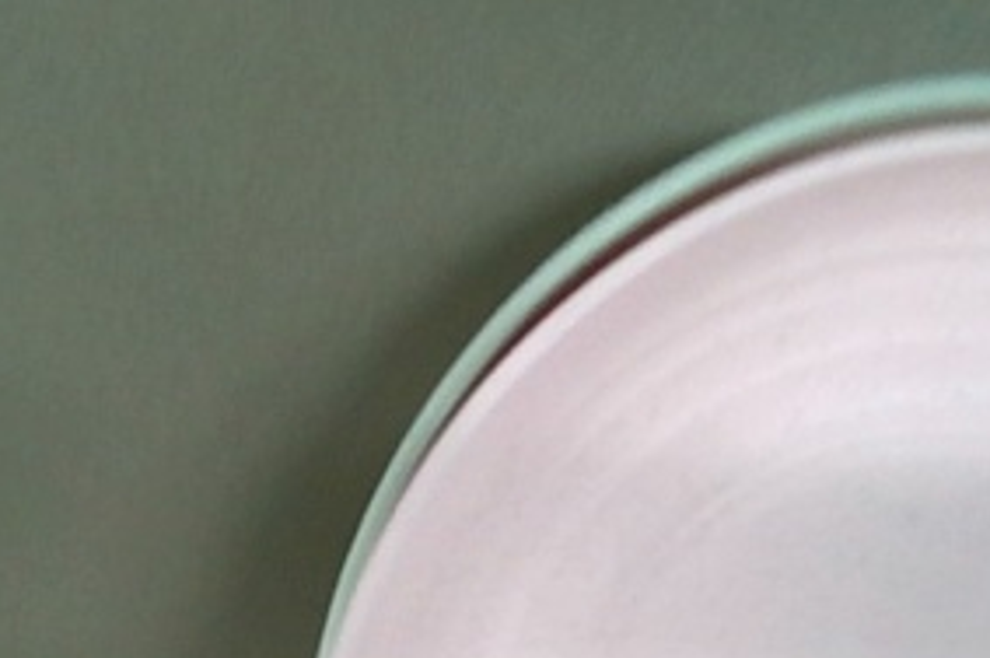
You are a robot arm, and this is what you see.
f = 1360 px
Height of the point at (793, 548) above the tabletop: 16 mm.
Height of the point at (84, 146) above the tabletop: 0 mm.
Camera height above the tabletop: 201 mm.
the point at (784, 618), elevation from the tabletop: 16 mm.
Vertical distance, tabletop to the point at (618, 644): 16 mm.
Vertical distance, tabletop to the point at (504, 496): 24 mm.
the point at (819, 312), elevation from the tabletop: 22 mm.
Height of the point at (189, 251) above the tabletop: 0 mm.
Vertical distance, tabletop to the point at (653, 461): 19 mm.
